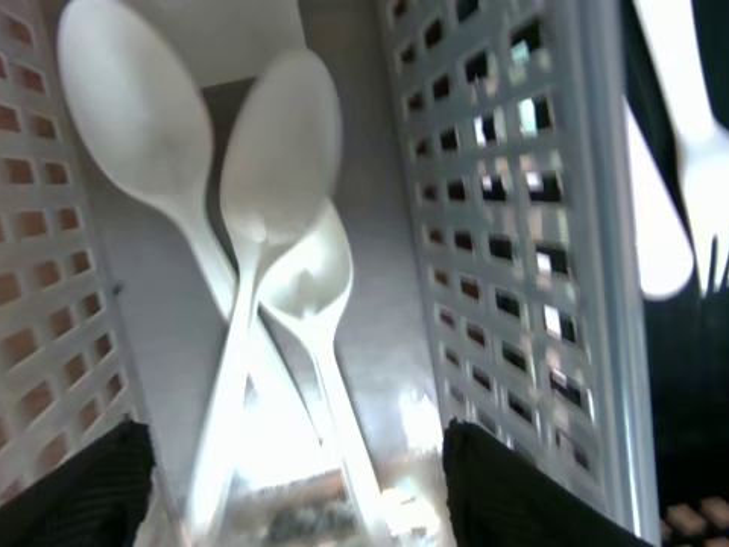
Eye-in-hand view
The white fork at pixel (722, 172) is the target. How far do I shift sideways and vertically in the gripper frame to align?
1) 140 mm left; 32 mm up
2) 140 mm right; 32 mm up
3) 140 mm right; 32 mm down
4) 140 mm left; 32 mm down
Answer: 2
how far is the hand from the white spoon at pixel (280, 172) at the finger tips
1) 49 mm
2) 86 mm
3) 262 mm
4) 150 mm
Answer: 2
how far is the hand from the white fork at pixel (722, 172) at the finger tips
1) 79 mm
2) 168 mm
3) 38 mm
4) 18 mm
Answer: 2
